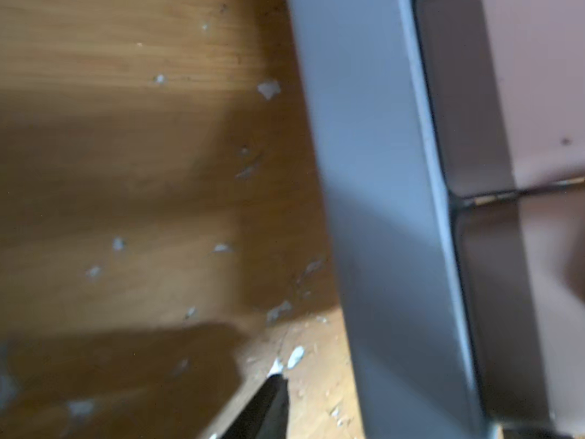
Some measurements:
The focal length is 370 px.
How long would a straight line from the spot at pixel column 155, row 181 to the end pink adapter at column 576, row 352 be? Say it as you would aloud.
ninety-seven millimetres
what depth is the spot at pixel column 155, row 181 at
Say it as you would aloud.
one hundred millimetres
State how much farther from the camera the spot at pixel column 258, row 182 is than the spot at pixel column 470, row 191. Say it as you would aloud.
forty-five millimetres
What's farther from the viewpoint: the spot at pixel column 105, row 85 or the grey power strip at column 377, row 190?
the spot at pixel column 105, row 85
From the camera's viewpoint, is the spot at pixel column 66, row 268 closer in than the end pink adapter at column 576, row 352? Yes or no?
no
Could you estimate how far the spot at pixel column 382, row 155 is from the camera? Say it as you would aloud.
seventy-one millimetres
